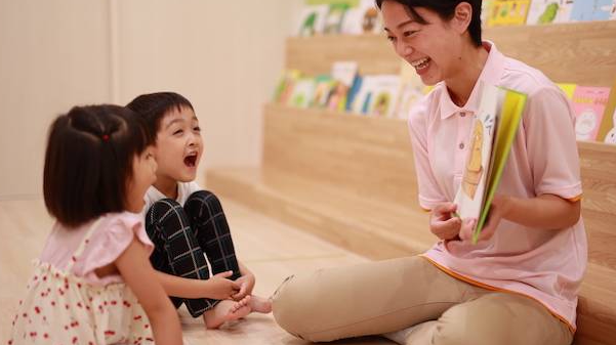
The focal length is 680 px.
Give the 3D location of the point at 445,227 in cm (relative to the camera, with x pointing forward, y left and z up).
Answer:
(157, -32, -13)

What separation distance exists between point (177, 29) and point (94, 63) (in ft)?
1.79

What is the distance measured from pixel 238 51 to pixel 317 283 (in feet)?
9.25

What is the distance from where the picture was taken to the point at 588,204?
7.13ft

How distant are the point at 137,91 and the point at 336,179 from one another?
137cm

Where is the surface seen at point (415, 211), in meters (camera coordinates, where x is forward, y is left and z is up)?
(3.01, -0.48, -0.17)

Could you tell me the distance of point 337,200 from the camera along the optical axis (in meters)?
3.29

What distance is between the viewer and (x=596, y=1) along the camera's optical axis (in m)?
2.43

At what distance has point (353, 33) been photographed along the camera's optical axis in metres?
3.80

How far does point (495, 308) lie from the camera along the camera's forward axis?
1.55 m

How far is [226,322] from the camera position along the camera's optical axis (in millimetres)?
1972

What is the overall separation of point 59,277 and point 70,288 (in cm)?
3

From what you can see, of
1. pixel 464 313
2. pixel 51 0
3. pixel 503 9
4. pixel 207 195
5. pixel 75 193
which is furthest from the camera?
pixel 51 0

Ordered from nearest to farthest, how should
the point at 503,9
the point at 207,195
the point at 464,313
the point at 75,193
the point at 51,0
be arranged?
the point at 75,193
the point at 464,313
the point at 207,195
the point at 503,9
the point at 51,0

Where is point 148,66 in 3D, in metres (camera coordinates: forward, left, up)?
(4.08, 0.96, 0.64)

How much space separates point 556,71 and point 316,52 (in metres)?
1.91

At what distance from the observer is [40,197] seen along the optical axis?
12.5ft

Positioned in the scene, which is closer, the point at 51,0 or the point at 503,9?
the point at 503,9

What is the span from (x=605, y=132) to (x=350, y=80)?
5.63ft

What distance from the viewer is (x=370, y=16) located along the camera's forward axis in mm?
3678

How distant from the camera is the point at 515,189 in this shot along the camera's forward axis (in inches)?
63.5

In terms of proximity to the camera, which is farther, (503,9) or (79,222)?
(503,9)

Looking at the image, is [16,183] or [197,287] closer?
[197,287]
